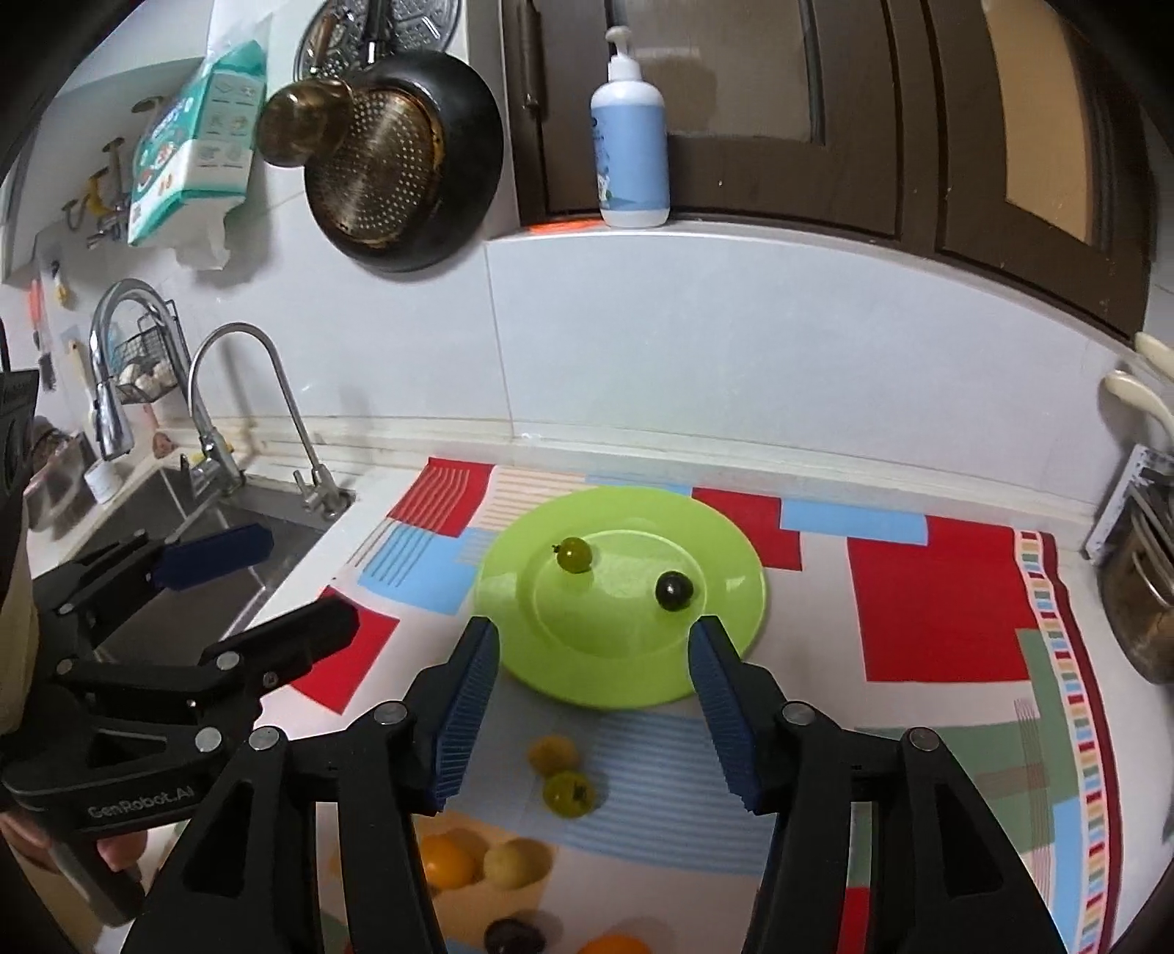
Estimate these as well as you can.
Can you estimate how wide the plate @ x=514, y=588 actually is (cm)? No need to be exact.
To fit around the plate @ x=514, y=588, the fingers should spread 22 cm.

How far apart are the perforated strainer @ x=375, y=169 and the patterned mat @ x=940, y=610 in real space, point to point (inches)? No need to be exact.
The straight-line distance between the perforated strainer @ x=375, y=169 and the patterned mat @ x=940, y=610 is 24 in.

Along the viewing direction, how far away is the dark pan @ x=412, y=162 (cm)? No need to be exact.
The dark pan @ x=412, y=162 sits 26 cm from the camera.

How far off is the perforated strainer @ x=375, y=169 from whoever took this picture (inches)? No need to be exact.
Relative to the camera, the perforated strainer @ x=375, y=169 sits at a depth of 11 in.

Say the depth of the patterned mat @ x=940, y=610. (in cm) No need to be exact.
Relative to the camera, the patterned mat @ x=940, y=610 sits at a depth of 29 cm.

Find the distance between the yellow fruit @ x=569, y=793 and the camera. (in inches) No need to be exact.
In camera coordinates, the yellow fruit @ x=569, y=793 has a depth of 8 in.

